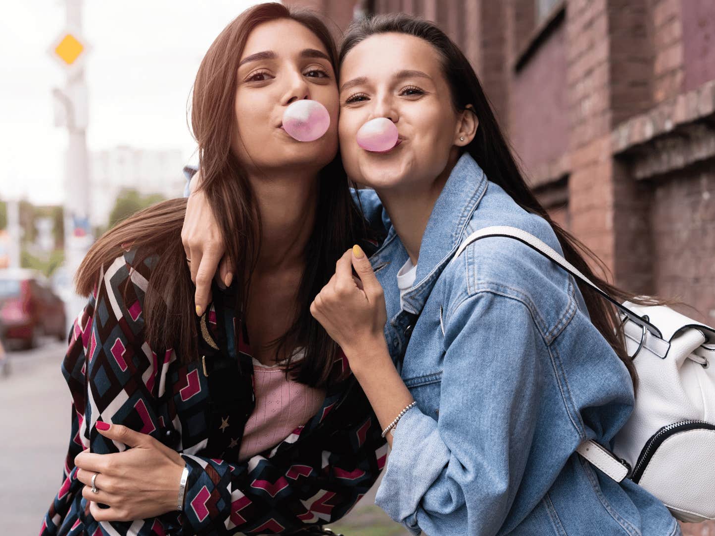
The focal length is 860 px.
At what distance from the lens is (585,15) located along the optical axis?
5.00 metres

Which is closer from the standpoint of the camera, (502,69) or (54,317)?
(502,69)

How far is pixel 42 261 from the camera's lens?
6487 cm

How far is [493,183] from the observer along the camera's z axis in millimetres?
2041

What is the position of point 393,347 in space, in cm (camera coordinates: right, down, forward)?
(8, 19, 205)

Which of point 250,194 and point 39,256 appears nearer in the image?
point 250,194

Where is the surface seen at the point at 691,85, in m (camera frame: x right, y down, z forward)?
(1.58, -0.87, 4.05)

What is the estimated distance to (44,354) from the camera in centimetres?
1666

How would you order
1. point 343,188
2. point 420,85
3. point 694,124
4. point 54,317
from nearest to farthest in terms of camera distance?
point 420,85
point 343,188
point 694,124
point 54,317

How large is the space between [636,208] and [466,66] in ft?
8.76

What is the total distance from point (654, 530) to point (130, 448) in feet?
3.90

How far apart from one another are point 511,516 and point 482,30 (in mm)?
7469

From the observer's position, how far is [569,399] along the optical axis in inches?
65.8

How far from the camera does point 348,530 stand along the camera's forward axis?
4.45 meters

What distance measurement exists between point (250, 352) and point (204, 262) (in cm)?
29

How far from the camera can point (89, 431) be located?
82.1 inches

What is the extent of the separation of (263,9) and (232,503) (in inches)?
48.3

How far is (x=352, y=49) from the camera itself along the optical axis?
2.15m

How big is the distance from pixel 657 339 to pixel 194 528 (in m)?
1.17

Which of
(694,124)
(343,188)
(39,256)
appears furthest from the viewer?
(39,256)

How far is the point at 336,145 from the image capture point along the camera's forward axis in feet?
7.07

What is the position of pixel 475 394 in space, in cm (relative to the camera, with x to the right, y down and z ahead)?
(22, 23, 158)

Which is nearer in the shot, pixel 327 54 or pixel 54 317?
pixel 327 54
